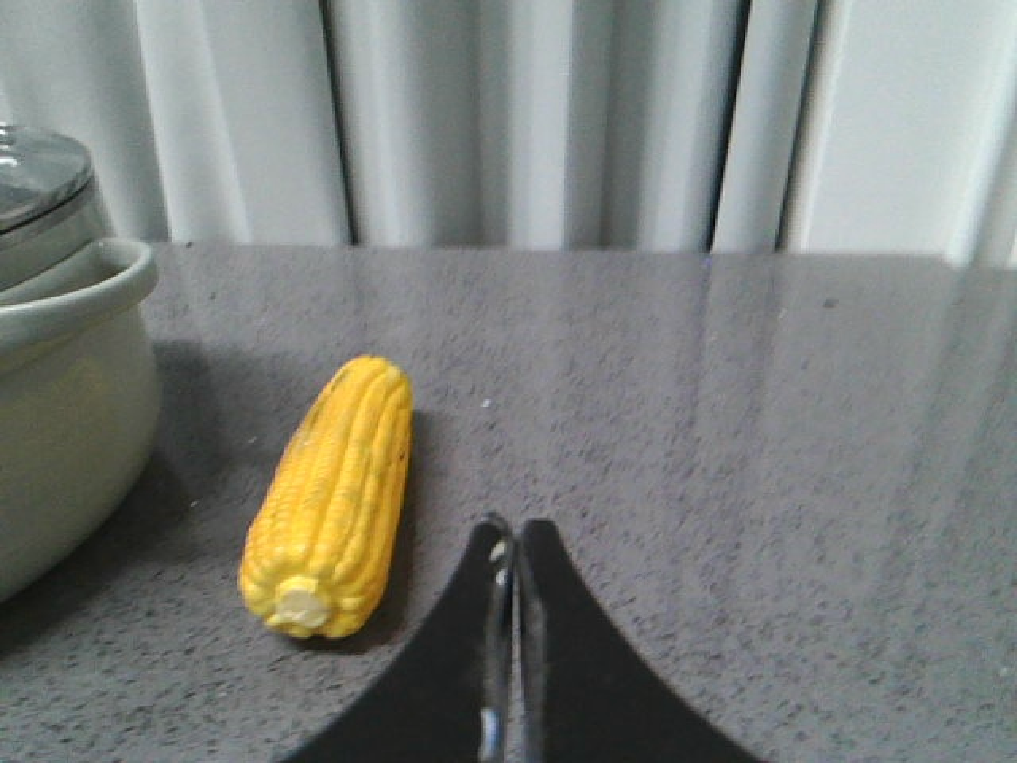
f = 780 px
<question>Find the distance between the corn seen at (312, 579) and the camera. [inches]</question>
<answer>About 10 in from the camera.</answer>
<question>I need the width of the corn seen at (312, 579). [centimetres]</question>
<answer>Looks like 5 cm.</answer>
